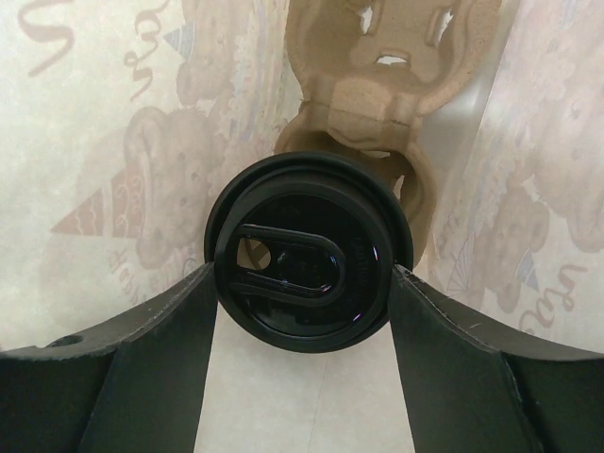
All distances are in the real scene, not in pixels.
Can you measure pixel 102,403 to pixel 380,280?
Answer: 4.1 inches
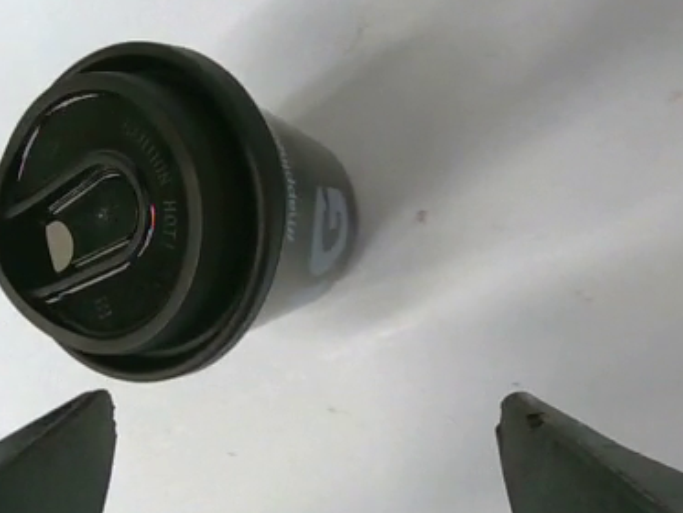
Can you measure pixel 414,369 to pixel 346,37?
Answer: 4.8 inches
